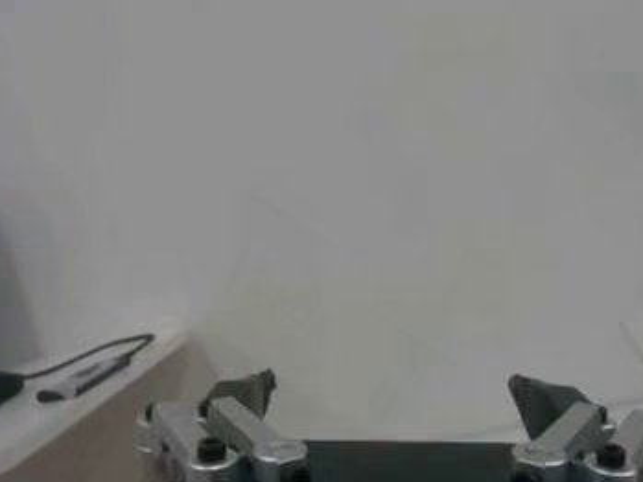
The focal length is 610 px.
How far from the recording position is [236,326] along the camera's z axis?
0.74 m

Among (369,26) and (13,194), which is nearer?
(369,26)

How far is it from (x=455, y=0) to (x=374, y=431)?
0.50m

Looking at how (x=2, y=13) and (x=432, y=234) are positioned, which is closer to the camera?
(x=432, y=234)

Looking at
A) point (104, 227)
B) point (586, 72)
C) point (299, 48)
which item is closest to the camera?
point (586, 72)

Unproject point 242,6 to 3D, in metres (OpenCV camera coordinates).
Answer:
(-0.090, -0.270, 0.704)

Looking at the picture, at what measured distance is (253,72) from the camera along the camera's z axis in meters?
0.71

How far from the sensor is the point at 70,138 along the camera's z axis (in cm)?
76.1

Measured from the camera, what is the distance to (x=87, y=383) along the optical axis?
1.779 feet

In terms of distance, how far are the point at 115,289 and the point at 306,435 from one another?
29.5 cm

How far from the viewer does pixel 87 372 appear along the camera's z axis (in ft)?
1.91

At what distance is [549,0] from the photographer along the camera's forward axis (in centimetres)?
63.9

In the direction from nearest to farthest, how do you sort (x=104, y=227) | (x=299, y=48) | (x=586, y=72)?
(x=586, y=72) < (x=299, y=48) < (x=104, y=227)

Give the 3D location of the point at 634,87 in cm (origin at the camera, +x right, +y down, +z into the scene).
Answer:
(34.1, -16.7, 63.0)

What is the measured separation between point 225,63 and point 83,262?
0.986 ft

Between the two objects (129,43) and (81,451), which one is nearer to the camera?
(129,43)

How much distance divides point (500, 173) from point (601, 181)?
4.38 inches

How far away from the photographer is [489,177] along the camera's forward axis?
2.194 ft

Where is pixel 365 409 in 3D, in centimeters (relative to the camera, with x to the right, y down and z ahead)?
(5.4, 20.0, 72.2)

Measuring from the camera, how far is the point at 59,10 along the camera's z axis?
74.9 centimetres

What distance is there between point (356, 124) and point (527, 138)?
193 millimetres

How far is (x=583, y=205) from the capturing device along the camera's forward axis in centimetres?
65.2

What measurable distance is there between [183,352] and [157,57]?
354 millimetres
